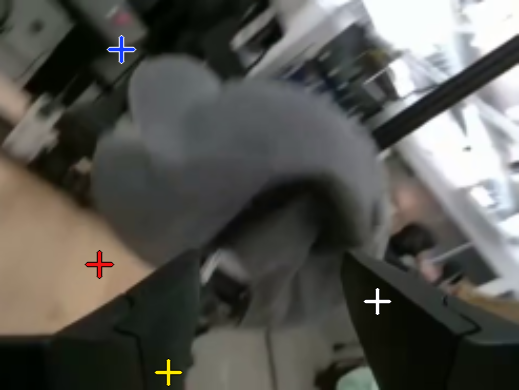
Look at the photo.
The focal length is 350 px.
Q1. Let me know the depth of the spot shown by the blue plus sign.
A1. 0.866 m

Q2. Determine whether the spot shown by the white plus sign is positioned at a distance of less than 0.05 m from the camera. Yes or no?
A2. no

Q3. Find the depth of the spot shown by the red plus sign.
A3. 0.610 m

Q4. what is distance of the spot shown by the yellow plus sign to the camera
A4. 0.072 m

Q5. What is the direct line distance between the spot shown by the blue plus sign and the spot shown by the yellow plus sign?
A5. 0.951 m

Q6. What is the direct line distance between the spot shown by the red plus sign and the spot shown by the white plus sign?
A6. 0.620 m

